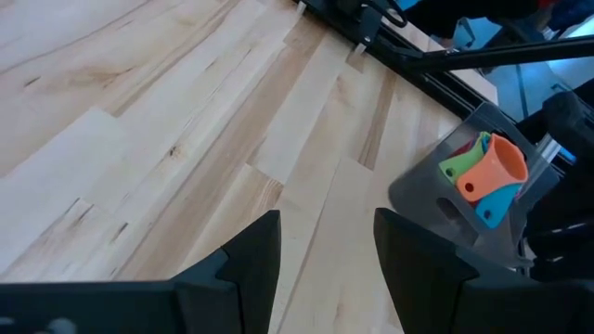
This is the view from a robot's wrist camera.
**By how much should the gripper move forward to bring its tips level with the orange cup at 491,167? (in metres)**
0.195

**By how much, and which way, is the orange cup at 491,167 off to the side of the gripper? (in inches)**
right: 7.4

